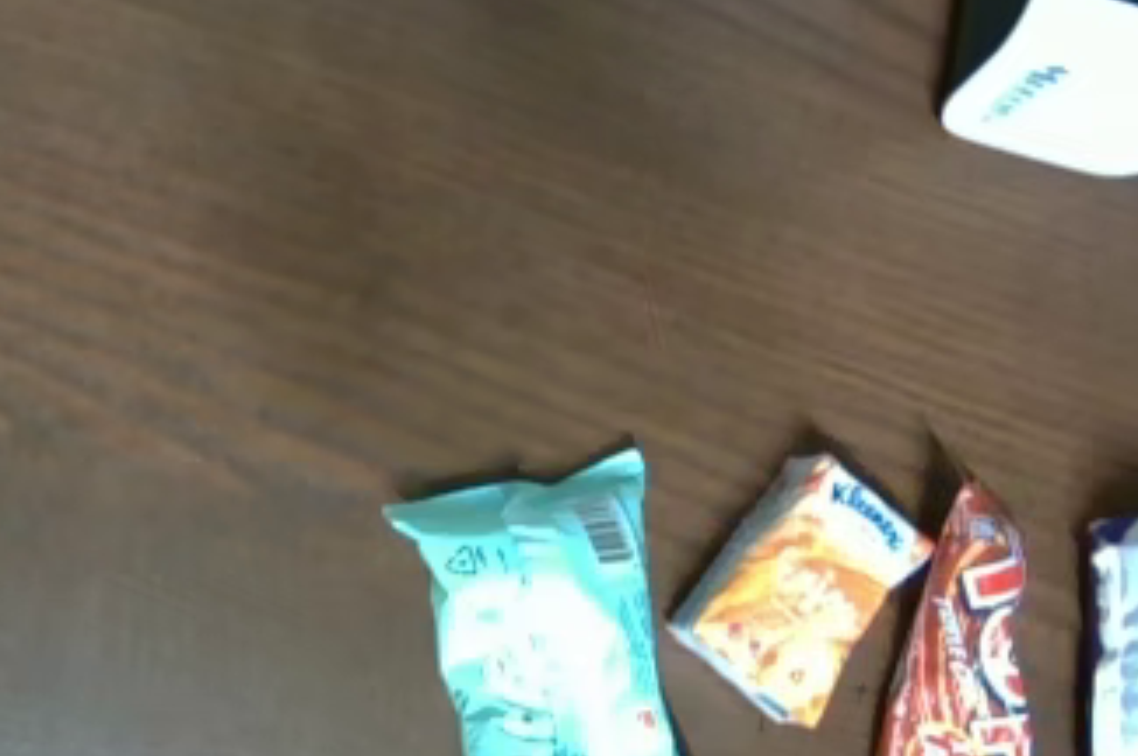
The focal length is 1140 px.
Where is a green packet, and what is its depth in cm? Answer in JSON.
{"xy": [533, 547], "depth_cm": 34.0}
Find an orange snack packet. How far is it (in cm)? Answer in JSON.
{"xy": [954, 740], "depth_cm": 36.4}
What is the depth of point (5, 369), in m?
0.345
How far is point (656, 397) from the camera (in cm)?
38.1
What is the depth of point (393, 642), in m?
0.361
